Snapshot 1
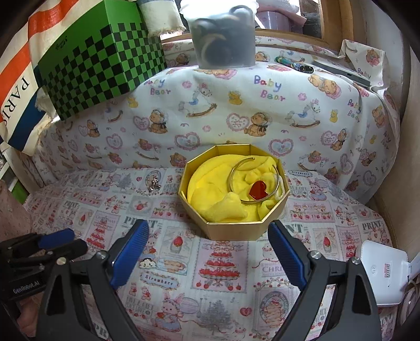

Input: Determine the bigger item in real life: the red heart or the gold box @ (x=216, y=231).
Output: The gold box.
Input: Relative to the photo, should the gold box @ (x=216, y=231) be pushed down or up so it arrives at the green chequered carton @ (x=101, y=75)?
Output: Up.
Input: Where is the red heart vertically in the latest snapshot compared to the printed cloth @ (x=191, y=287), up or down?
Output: Up.
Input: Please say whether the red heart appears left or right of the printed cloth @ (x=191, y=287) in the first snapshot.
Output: Right.
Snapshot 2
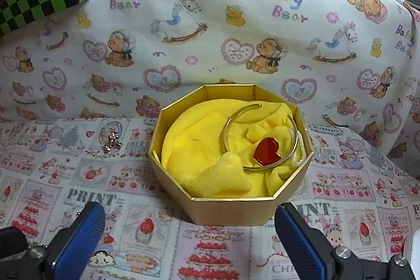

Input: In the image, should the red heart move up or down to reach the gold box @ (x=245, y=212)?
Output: Down.
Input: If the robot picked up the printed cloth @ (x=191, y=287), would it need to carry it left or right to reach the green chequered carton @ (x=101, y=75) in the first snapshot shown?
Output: Left.
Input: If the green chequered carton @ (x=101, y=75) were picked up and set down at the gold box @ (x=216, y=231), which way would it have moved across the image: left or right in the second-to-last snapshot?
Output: Right.
